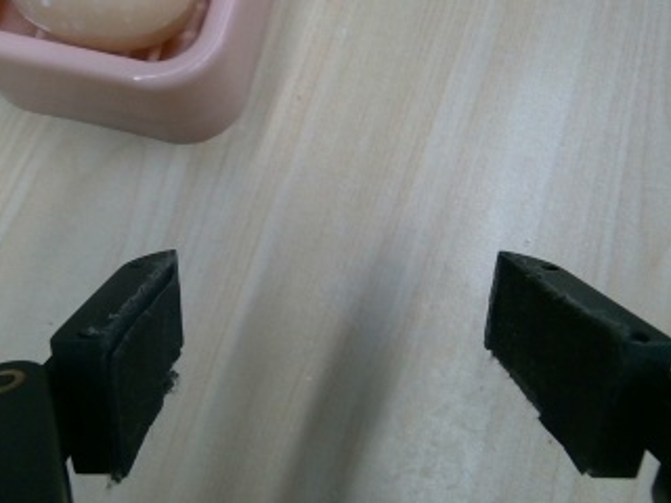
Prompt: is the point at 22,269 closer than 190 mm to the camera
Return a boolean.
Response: True

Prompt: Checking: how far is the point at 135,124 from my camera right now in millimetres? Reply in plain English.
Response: 134 mm or so.

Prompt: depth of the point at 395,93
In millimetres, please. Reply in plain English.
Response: I'd estimate 153 mm.

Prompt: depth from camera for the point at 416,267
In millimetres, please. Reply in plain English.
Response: Its depth is about 144 mm.

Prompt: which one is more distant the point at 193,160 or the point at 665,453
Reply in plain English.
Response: The point at 193,160 sits farther back.

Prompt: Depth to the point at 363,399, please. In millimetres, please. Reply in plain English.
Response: The depth is 137 mm.

